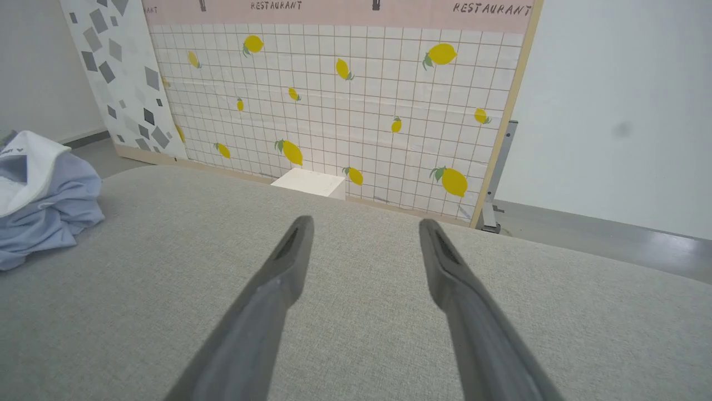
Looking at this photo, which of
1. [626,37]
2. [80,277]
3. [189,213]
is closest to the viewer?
[80,277]

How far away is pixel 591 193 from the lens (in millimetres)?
916

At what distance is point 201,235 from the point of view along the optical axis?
351 millimetres

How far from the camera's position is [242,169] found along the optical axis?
1.187m

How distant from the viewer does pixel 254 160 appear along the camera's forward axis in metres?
1.139

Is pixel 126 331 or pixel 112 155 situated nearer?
pixel 126 331

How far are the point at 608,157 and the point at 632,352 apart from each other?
0.877 meters

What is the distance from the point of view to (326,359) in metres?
0.217

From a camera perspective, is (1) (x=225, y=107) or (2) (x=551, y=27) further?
(1) (x=225, y=107)

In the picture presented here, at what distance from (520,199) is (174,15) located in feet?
4.645

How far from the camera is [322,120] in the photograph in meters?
0.940

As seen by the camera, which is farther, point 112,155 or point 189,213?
point 112,155

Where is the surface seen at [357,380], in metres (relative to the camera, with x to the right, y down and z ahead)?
(0.002, 0.138, 0.205)

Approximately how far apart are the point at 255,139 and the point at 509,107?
2.906 feet

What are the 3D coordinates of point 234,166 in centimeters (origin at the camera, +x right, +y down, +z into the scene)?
(-52.9, -14.1, 119.6)

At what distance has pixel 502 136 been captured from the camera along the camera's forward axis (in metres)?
0.760

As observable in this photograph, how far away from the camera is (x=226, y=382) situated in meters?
0.060

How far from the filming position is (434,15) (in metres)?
0.687

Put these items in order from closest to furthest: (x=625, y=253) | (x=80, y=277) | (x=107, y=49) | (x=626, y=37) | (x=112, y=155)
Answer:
(x=80, y=277) → (x=626, y=37) → (x=625, y=253) → (x=107, y=49) → (x=112, y=155)

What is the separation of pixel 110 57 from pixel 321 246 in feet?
4.739

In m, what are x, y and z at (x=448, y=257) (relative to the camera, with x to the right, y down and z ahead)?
(0.030, 0.019, 0.088)

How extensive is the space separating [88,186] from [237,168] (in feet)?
2.806

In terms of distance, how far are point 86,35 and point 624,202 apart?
220.9cm
